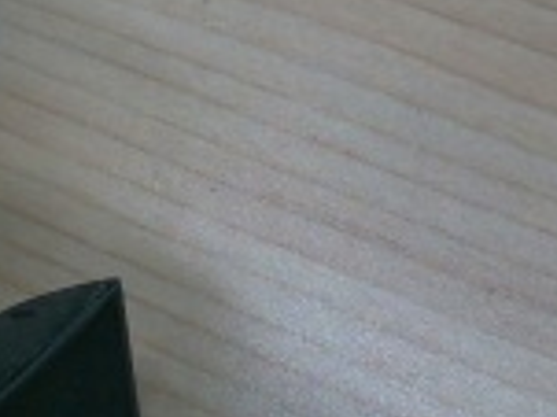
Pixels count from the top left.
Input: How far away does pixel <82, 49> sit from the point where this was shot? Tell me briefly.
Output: Around 13.6 centimeters.
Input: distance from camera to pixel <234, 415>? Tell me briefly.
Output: It's 10.4 centimeters away.
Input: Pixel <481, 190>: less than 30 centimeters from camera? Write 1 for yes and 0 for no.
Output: 1
